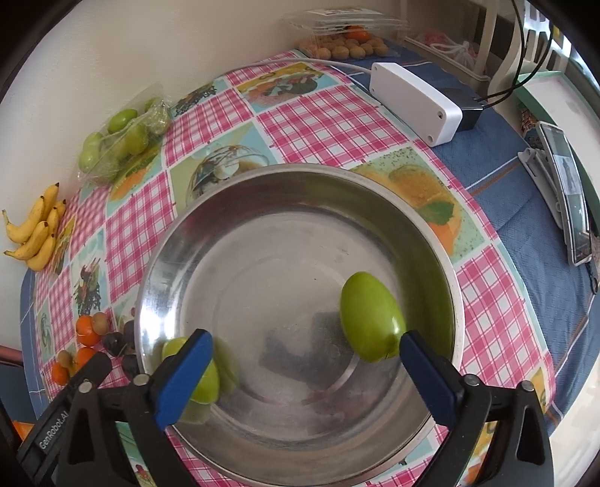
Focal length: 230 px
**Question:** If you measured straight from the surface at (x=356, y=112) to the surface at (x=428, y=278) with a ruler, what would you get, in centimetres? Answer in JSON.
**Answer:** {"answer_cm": 19.3}

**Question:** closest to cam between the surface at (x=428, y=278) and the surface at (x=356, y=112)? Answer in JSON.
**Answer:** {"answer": "surface at (x=428, y=278)"}

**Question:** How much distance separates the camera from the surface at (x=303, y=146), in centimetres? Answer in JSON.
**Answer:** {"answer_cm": 20.5}

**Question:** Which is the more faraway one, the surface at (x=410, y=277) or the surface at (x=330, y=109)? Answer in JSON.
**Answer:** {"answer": "surface at (x=330, y=109)"}

